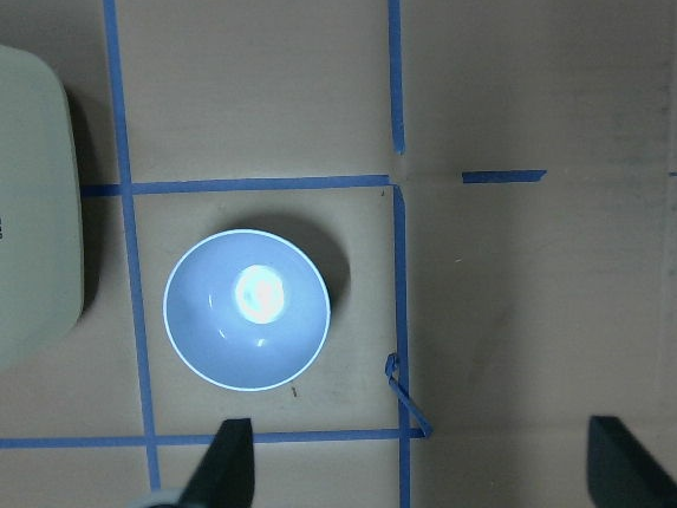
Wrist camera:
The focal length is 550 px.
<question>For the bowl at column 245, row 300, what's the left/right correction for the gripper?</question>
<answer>Left: 5.3 in</answer>
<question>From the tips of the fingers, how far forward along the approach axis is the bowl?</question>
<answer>12.9 in</answer>
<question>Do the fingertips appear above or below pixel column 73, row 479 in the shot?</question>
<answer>Above</answer>
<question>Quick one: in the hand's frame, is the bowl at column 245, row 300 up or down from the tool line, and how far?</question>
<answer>Down: 1.7 in</answer>
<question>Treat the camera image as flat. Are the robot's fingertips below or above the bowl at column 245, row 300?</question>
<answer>Below</answer>
